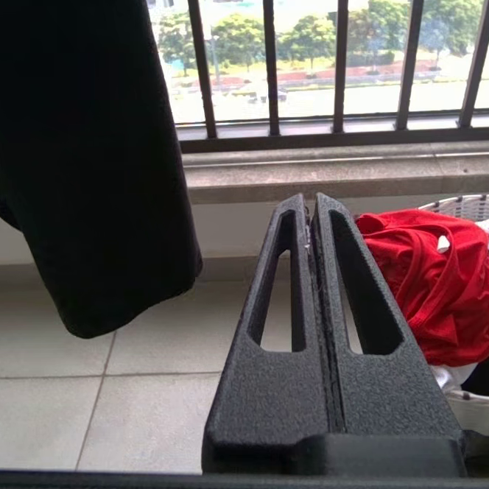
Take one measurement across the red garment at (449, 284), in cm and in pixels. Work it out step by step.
Actual size: about 21.3 cm
Endpoints: (411, 209), (487, 356)
Apparent size = sqrt((487 - 411)^2 + (356 - 209)^2) = 165 px
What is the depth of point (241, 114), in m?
1.001
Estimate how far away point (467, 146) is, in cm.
97.5
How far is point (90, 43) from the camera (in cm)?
28.1
